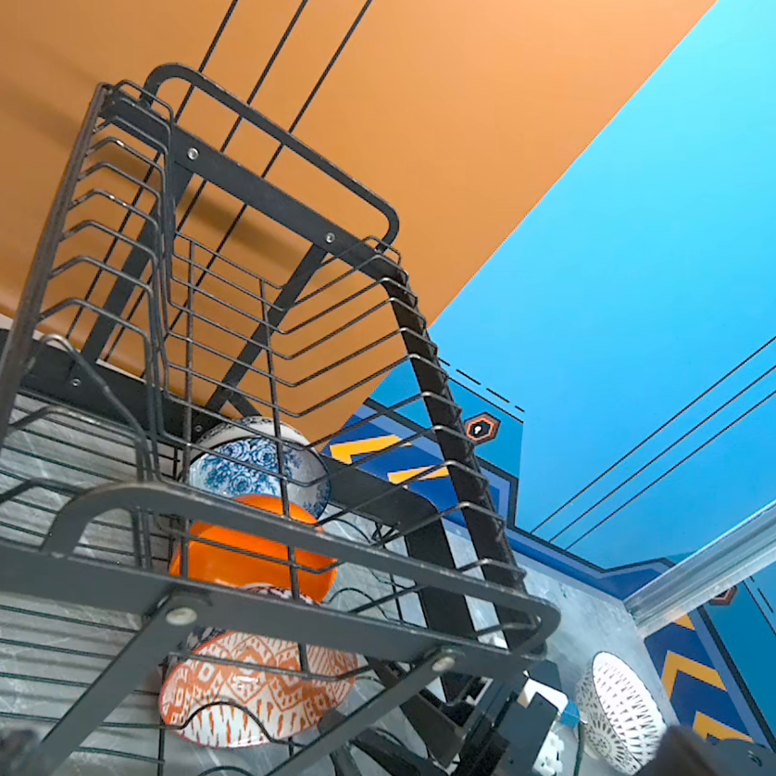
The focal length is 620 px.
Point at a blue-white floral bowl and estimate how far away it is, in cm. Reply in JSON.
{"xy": [231, 471], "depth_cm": 43.8}
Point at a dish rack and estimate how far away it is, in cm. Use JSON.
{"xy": [274, 309], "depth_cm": 43.8}
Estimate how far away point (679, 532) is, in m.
0.862
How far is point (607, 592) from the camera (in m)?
0.939
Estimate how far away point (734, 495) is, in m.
0.820
